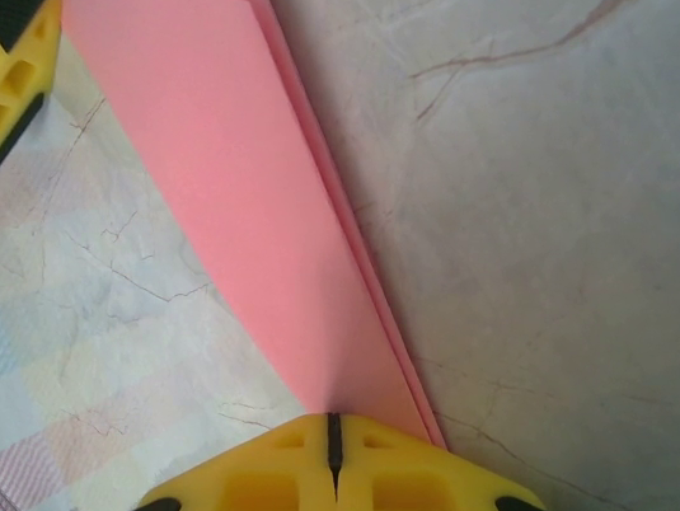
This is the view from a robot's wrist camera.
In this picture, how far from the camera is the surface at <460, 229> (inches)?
2.6 inches
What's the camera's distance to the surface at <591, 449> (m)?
0.063 meters
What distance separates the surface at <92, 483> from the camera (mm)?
242 millimeters
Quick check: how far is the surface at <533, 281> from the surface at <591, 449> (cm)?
2.3 centimeters
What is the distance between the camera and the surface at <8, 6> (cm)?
10.8 centimeters
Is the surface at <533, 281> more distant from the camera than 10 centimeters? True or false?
False
